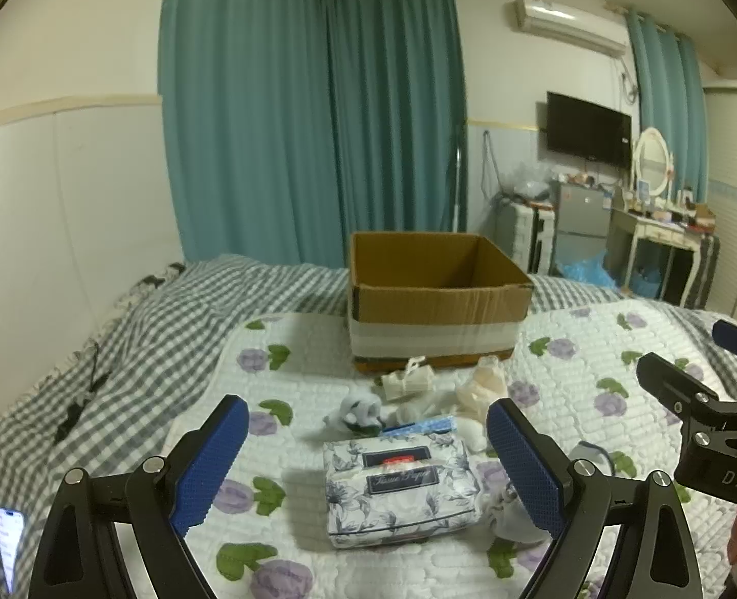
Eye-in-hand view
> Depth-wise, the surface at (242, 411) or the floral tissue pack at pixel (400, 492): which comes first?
the surface at (242, 411)
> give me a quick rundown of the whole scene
It's a bedroom seen past a gripper, with a flowered quilt and checkered bedding covering the bed. A floral-print pack, some small pale items and an open box sit on the quilt. Behind the bed are teal curtains, a wall-mounted TV, an air conditioner and a dressing table with an oval mirror.
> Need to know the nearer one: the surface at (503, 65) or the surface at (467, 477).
the surface at (467, 477)
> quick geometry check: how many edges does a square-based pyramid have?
A square-based pyramid has eight edges.
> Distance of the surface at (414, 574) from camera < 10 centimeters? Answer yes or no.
no
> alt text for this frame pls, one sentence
Two black gripper jaws with blue pads reach toward a floral-patterned pack and other small items on a bed, with an open box behind them.
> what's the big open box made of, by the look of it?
Brown cardboard
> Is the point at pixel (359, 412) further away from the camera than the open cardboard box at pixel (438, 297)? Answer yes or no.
no
